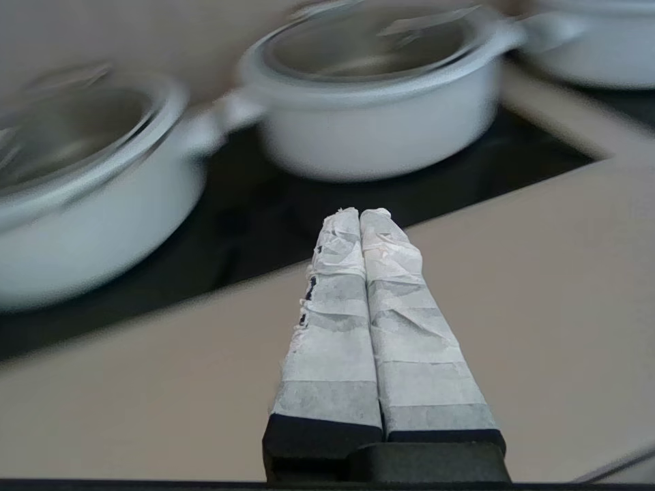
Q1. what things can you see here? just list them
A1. white lidded pots, black cooktop, pale counter, taped gripper fingers

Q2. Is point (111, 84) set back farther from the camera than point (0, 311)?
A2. yes

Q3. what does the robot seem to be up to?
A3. maybe reaching toward the cookware, not clear

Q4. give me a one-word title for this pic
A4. kitchen

